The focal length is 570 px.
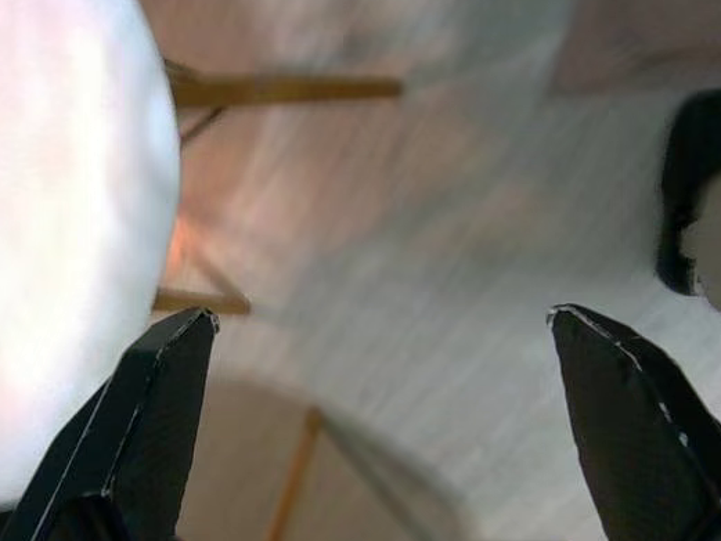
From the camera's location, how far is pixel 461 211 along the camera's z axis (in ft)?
2.147

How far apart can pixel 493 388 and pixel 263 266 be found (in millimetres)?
349

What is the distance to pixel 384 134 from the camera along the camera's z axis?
0.673 meters

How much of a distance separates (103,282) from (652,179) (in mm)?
520

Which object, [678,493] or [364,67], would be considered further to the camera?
[364,67]

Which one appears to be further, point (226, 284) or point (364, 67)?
point (226, 284)

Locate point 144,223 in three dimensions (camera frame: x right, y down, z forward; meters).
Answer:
(-0.113, -0.025, 0.294)

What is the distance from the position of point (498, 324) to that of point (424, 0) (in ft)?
1.227

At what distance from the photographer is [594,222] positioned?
601mm

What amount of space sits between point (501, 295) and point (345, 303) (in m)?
0.208

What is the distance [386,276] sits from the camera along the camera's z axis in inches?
28.16

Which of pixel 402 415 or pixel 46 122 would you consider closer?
pixel 46 122

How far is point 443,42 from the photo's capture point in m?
0.618

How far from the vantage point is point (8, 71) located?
11.24 inches

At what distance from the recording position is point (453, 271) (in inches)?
26.61

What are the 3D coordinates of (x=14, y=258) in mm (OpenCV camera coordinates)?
(-195, -7, 312)

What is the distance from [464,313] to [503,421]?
151 millimetres

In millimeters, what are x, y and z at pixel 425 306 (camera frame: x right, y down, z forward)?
(80, 44, 701)

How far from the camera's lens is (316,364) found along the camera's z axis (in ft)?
2.636

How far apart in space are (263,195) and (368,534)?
52.3cm

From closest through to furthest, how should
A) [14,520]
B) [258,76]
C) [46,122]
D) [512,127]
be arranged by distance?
[14,520]
[46,122]
[512,127]
[258,76]

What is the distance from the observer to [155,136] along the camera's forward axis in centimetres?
28.2

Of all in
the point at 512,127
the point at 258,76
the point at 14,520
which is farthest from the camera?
the point at 258,76
